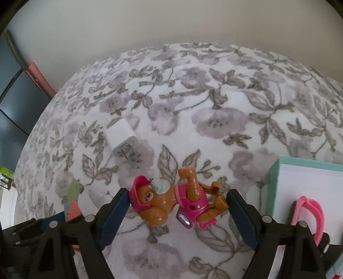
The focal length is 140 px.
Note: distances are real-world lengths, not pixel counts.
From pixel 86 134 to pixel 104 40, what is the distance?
49.8 centimetres

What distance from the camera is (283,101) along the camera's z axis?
171mm

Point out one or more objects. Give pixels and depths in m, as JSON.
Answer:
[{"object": "white charger plug", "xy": [123, 138], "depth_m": 0.179}, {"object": "teal-rimmed box", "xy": [275, 172], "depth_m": 0.108}]

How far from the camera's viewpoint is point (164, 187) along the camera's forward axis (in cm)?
9.9

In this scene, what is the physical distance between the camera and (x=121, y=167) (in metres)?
0.186

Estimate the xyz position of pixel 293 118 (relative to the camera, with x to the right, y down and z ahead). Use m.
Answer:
(0.183, -0.037, 0.153)

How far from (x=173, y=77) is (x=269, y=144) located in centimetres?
21.4

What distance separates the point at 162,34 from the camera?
1.266 ft

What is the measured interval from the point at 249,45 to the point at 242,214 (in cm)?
43.2

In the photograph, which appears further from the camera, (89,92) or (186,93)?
(89,92)

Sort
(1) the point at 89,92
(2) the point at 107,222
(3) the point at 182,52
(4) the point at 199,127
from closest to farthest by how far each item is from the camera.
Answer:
(2) the point at 107,222 → (4) the point at 199,127 → (3) the point at 182,52 → (1) the point at 89,92

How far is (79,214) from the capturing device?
0.125 m

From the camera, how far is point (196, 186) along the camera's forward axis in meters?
0.094

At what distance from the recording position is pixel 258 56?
25.4 centimetres

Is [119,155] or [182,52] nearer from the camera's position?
[119,155]

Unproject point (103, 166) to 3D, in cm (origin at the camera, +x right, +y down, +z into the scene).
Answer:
(-10.5, 4.0, 19.5)

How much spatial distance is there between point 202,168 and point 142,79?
0.778ft

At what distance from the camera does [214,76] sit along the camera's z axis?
0.239 meters
